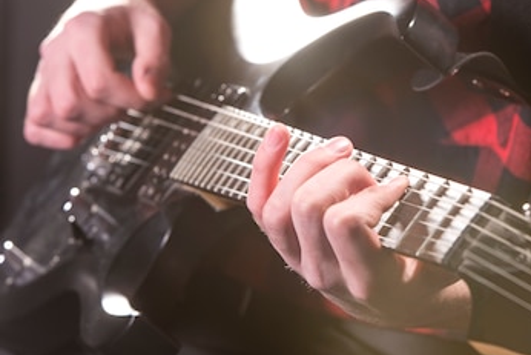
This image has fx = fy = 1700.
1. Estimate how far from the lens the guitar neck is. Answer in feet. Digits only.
5.2
